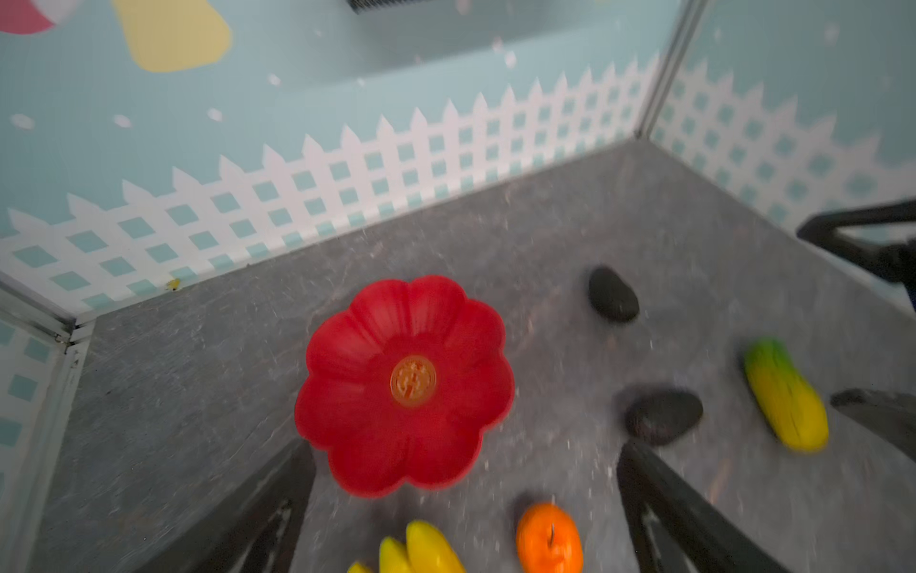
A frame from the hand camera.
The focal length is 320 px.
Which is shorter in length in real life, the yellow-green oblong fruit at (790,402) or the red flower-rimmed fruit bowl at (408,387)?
yellow-green oblong fruit
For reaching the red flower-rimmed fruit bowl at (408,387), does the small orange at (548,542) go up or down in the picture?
up
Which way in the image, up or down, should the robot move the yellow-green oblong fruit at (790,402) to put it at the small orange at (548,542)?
down
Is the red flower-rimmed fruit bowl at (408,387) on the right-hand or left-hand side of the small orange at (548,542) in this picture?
left
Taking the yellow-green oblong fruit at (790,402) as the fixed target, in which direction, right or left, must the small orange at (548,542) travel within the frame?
right
